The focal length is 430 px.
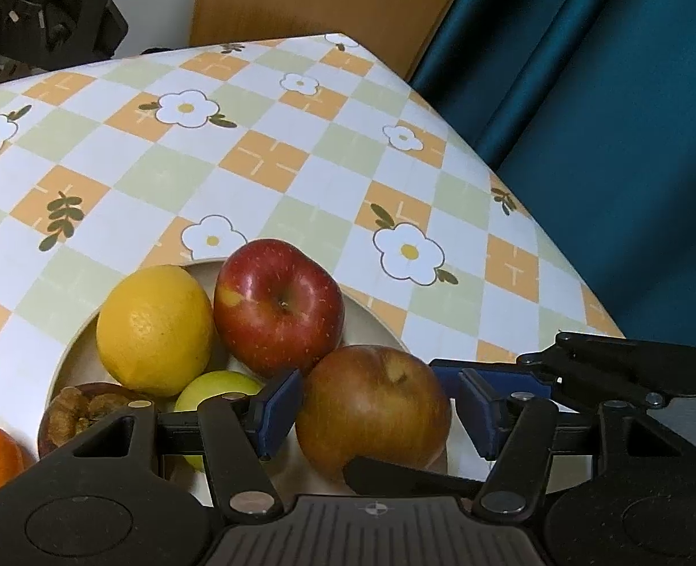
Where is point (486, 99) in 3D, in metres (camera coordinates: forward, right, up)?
(0.521, 0.185, 0.249)

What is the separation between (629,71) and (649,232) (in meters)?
0.153

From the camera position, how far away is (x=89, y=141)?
264mm

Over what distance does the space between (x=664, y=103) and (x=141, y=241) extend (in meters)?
0.421

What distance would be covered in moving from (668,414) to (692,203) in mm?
280

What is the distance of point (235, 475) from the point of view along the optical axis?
6.9 cm

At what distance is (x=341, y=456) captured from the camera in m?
0.141

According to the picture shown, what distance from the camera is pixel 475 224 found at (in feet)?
1.144

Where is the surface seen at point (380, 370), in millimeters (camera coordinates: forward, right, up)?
(148, 11, -31)

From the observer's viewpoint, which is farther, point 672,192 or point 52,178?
point 672,192

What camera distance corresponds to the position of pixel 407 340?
26.3 cm

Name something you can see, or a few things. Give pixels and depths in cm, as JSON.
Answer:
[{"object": "checked tablecloth", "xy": [169, 174], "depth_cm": 27.2}, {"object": "teal curtain", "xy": [671, 88], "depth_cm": 26.1}, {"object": "yellow lemon", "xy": [155, 326], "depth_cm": 16.1}, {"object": "brownish-red apple", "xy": [375, 412], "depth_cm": 13.9}, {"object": "pale bowl", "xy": [362, 327], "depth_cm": 23.2}, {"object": "red apple", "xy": [276, 303], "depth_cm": 18.2}]

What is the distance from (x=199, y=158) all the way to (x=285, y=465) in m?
0.217

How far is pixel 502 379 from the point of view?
6.48 inches

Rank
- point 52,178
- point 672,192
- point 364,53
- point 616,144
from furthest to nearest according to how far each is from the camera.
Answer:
point 364,53 → point 616,144 → point 672,192 → point 52,178

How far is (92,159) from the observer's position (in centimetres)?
25.7

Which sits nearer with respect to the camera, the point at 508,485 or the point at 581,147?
the point at 508,485

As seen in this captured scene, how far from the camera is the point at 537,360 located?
0.553ft
